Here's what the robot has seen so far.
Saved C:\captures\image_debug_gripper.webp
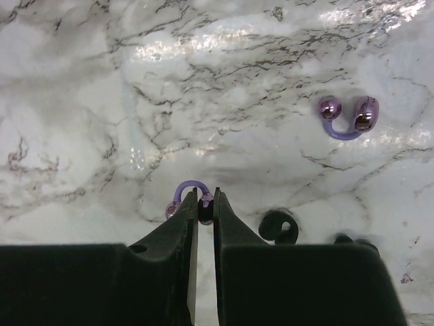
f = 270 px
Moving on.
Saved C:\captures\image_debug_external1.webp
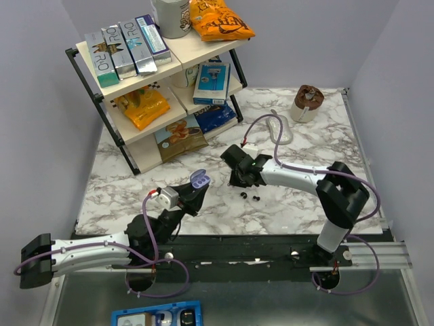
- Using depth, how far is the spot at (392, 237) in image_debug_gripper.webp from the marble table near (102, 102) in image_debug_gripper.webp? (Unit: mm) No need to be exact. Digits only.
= 206
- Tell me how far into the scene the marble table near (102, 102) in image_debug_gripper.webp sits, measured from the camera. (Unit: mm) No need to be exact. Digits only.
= 175
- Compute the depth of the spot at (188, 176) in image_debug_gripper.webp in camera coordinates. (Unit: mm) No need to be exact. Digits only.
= 181
